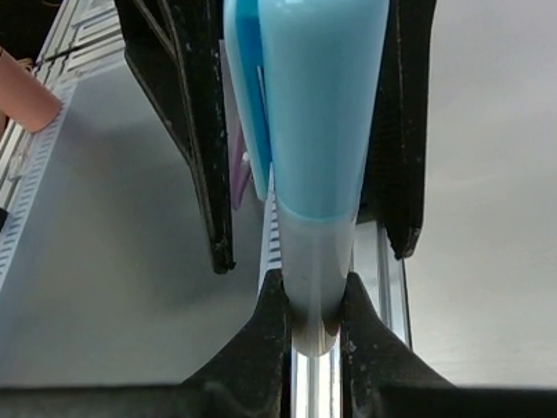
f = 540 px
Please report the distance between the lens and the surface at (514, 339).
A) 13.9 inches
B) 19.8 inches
A

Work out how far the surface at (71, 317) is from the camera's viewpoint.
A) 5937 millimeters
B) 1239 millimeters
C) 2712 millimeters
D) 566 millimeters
D

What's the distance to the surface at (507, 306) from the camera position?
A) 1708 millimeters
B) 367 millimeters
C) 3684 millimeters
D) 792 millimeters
B

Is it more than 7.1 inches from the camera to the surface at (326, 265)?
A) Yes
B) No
B

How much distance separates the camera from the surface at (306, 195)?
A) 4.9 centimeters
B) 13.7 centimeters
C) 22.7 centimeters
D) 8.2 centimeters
D

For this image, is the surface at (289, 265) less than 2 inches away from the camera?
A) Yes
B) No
B

